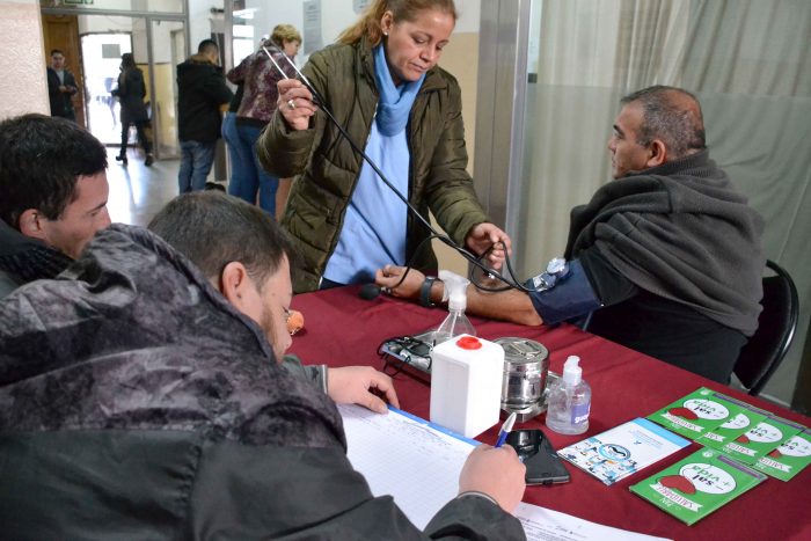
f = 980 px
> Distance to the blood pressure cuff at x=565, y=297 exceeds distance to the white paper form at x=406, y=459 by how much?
0.50 m
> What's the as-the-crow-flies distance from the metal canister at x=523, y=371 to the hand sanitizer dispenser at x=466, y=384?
0.12 m
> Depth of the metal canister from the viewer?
1.51 m
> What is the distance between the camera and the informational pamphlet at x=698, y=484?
1.35 m
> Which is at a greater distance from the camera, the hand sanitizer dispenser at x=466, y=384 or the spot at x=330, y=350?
the spot at x=330, y=350
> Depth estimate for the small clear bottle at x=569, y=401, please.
1.47 m
